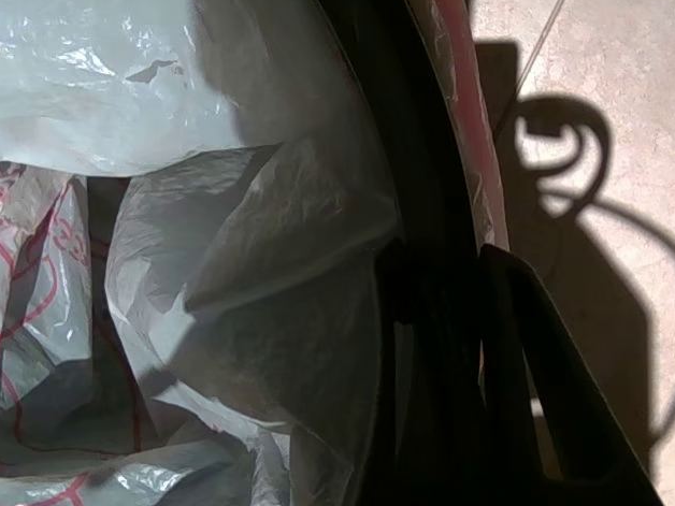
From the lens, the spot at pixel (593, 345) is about 0.416 m away.
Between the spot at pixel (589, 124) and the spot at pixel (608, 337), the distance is 0.133 m.
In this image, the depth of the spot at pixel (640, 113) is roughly 0.375 m.
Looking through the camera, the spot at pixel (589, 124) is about 0.380 m away.
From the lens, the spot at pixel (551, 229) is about 0.399 m away.
